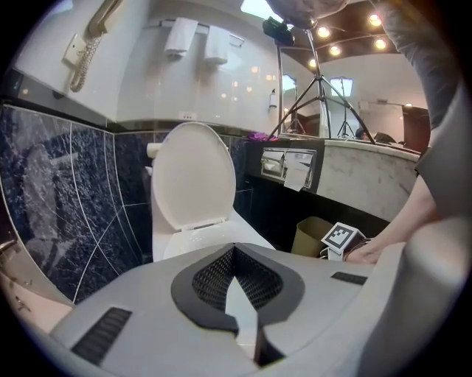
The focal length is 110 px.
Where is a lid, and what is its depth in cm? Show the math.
Position in the image: (194, 181)
Edge pixels: (152, 182), (233, 166)
Apparent span = √((233 − 152)² + (182 − 166)²) = 83 px
Physical span ≈ 34.7 cm
Depth = focal length × physical span ÷ apparent span = 110 × 34.7 ÷ 83 = 46.0 cm
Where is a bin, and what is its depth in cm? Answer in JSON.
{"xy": [312, 230], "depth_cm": 71.0}
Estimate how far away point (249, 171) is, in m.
0.785
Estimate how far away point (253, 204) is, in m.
0.993
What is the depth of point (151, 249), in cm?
64.3
